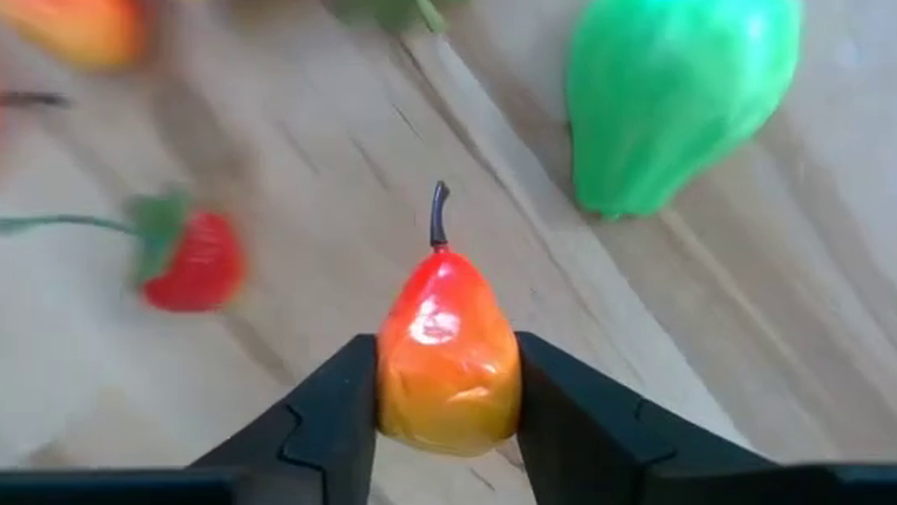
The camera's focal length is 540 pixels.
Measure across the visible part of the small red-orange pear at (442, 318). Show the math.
Physical span: about 2.2 cm
Edge pixels: (386, 318), (505, 318)
Span in the image = 505 - 386 = 119 px
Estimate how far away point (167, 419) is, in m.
0.160
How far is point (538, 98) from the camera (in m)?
0.134
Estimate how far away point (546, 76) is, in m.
0.133
